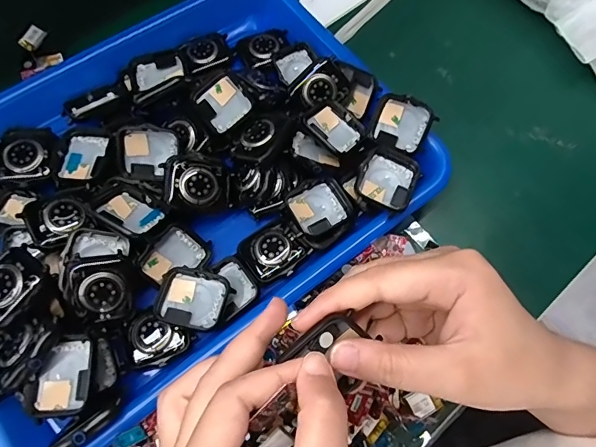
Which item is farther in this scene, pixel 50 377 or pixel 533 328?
pixel 50 377

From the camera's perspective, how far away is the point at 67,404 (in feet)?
0.770

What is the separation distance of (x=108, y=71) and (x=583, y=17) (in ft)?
1.312

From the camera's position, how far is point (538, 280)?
0.319 meters

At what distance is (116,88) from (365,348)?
282 millimetres

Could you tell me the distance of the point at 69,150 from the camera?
308mm

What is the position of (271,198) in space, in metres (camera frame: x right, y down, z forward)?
(-0.018, -0.017, 0.300)

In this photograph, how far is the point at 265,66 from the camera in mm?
348

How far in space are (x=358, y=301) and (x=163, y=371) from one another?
0.142m

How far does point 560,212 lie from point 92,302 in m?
0.341

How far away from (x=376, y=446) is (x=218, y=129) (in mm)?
233

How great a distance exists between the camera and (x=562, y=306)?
27.35 inches

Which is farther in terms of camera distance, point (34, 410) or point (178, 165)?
point (178, 165)

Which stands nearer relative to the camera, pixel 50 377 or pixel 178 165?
pixel 50 377

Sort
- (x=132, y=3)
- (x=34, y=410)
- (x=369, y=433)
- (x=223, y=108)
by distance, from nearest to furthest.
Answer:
1. (x=34, y=410)
2. (x=369, y=433)
3. (x=223, y=108)
4. (x=132, y=3)

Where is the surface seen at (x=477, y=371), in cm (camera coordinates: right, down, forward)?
(7.7, 6.3, 18.3)

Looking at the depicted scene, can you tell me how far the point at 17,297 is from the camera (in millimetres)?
248

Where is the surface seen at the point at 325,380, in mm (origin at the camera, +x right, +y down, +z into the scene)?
(11, 64, 175)

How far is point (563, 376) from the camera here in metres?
0.192

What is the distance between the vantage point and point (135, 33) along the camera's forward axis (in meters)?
0.371

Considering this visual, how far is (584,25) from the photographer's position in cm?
36.4

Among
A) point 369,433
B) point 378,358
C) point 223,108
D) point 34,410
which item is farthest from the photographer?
point 223,108

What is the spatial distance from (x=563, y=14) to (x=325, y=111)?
229 millimetres
